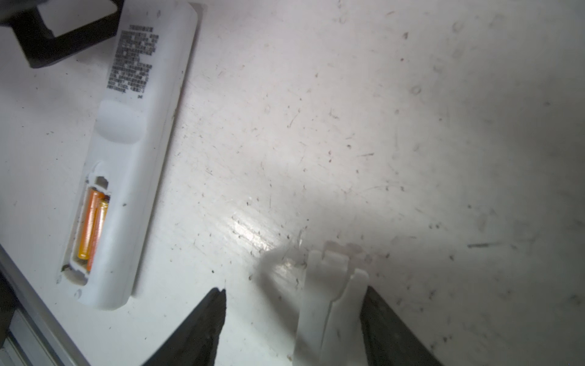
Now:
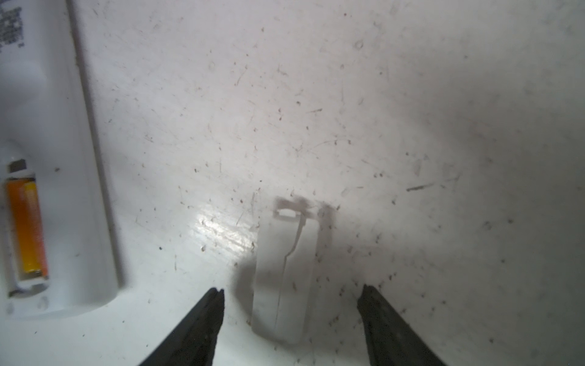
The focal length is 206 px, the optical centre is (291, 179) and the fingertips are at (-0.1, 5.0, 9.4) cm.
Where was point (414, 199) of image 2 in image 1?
[477, 256]
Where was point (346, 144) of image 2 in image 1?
[399, 191]
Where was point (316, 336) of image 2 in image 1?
out of view
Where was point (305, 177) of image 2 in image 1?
[353, 220]
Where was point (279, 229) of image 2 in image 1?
[326, 273]
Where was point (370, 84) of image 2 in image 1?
[428, 131]
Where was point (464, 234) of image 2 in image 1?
[542, 305]
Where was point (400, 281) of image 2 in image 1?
[456, 345]
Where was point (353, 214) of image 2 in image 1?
[404, 264]
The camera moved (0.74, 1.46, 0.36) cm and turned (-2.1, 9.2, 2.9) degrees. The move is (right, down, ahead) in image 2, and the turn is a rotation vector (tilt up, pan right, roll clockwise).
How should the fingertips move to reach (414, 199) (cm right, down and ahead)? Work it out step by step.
Match in image 1: (477, 256)
Lens distortion: small, but non-square pixels can throw off triangulation
Depth ≈ 9.3 cm
Right of the camera = (x - centre x) · depth / focal length = (414 - 291) · 9.3 / 206 = 5.6 cm
Down from the camera = (y - centre y) · depth / focal length = (199 - 179) · 9.3 / 206 = 0.9 cm
From the fingertips = (right, down, depth) - fingertips = (5.6, 0.9, 9.3) - (-0.1, 5.0, 9.4) = (5.7, -4.1, -0.1) cm
Would closing now pinch that exact spot? no
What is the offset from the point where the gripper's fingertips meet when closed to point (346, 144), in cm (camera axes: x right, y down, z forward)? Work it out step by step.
Match in image 1: (399, 191)
Lens distortion: small, but non-square pixels can throw off triangulation
Depth ≈ 9.6 cm
Right of the camera = (x - centre x) · depth / focal length = (346 - 291) · 9.6 / 206 = 2.6 cm
Down from the camera = (y - centre y) · depth / focal length = (144 - 179) · 9.6 / 206 = -1.6 cm
From the fingertips = (right, down, depth) - fingertips = (2.6, -1.6, 9.6) - (-0.1, 5.0, 9.4) = (2.7, -6.6, 0.2) cm
Would closing now pinch that exact spot? no
